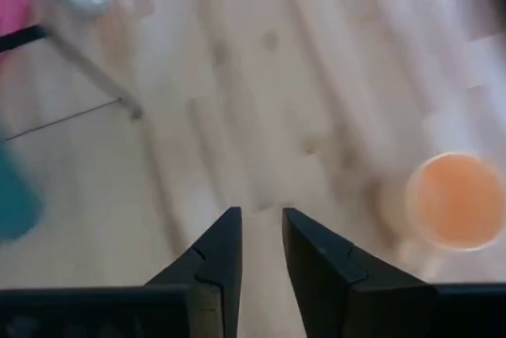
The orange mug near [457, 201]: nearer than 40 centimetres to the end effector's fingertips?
Yes.
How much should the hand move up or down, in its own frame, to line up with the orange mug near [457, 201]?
Down: 8.6 centimetres.
